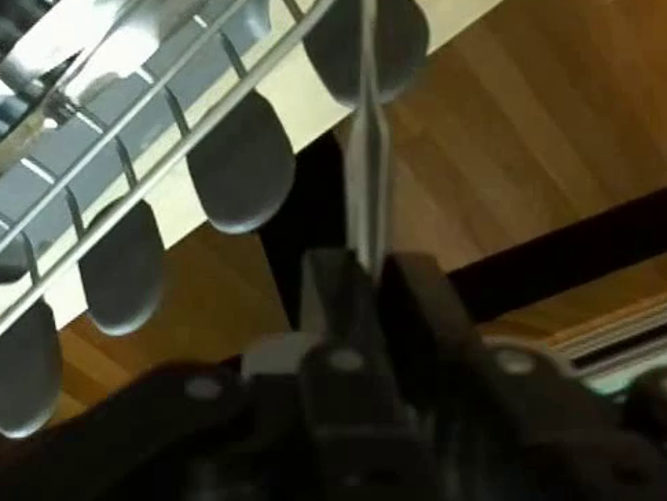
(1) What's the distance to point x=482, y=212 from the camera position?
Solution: I'd say 1.78 m.
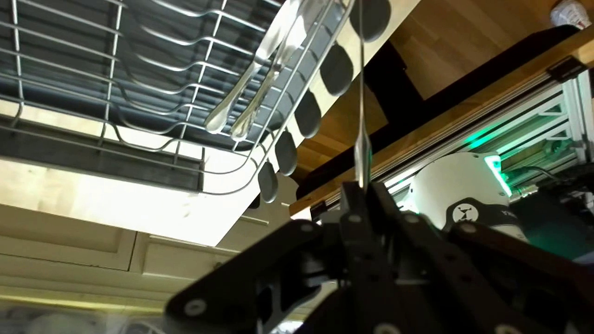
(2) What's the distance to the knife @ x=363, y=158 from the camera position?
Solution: I'd say 0.17 m.
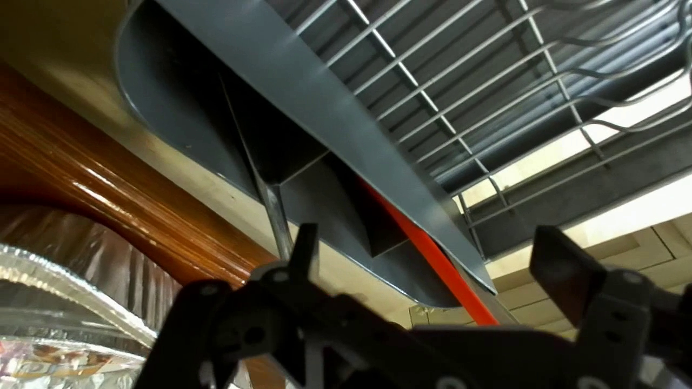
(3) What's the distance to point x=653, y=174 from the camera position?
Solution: I'd say 0.30 m.
